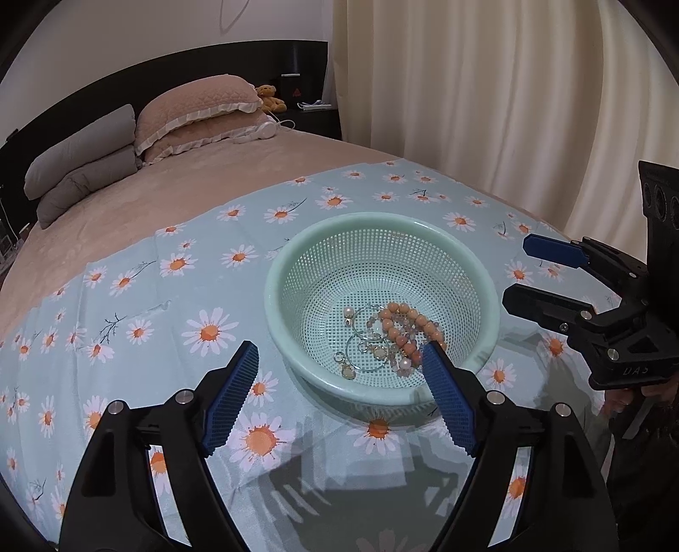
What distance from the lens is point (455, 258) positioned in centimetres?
25.6

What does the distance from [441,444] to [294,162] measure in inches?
27.99

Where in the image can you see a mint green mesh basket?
(298,272)

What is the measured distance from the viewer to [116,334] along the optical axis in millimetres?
238

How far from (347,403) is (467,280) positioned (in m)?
0.167

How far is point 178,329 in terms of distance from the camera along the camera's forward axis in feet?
0.849

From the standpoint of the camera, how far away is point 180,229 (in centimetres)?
42.2

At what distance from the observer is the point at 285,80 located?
135.1cm

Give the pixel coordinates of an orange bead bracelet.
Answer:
(409, 330)

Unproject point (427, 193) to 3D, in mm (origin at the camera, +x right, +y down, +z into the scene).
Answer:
(187, -173, 511)

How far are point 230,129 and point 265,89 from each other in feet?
1.779

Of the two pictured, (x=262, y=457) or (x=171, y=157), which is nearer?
(x=262, y=457)

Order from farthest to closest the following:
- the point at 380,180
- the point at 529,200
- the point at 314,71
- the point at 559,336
the point at 314,71 > the point at 529,200 > the point at 380,180 > the point at 559,336

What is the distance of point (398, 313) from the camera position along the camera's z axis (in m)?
0.277

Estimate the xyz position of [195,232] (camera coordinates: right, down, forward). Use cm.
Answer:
(-25.4, -7.8, 41.3)

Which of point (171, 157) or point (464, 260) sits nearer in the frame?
point (464, 260)

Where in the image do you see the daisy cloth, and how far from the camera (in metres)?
(170, 297), 0.294 metres

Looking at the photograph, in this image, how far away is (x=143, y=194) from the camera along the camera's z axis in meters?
0.596

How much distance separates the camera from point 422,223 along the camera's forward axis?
10.90 inches

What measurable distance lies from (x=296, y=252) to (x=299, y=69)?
1.837 meters
